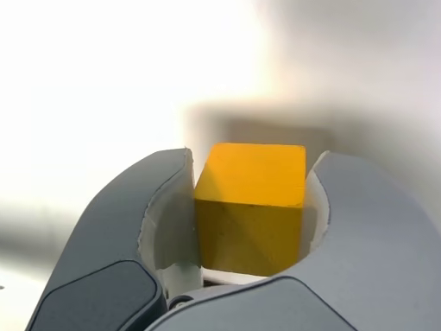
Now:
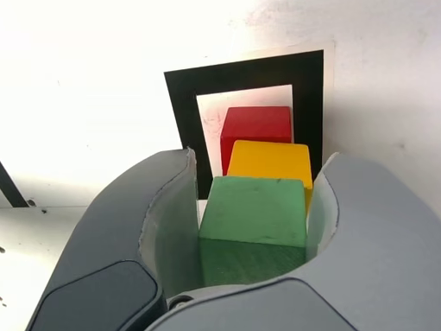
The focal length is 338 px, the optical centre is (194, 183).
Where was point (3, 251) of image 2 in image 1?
out of view
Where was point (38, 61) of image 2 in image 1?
[38, 216]
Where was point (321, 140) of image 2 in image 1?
hidden
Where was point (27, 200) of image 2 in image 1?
out of view
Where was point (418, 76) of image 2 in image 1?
hidden
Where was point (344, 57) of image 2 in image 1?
hidden
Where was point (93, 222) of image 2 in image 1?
on the gripper
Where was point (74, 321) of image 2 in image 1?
on the gripper
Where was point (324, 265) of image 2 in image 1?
on the gripper
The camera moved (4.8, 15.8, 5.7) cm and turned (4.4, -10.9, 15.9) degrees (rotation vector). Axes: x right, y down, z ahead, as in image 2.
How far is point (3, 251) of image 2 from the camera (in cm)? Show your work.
Match in image 1: out of view, so can't triangulate
Depth by eye ≈ 38.2 cm
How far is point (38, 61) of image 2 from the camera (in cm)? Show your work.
Match in image 1: (38, 216)
Lens distortion: small
With the camera's turn undone = (38, 216) rotated by (-4.4, 10.9, -15.9) degrees = (126, 270)
Parallax in y = 270 − 61 = 209 px
Pixels from centre = 270 − 183 = 87 px
Depth = (focal length × move down − pixels from centre × move ahead) / parallax = (338 × 15.8 − 87 × 5.7) / 209 = (5340.4 − 495.9) / 209 = 4844.5 / 209 = 23.2 cm
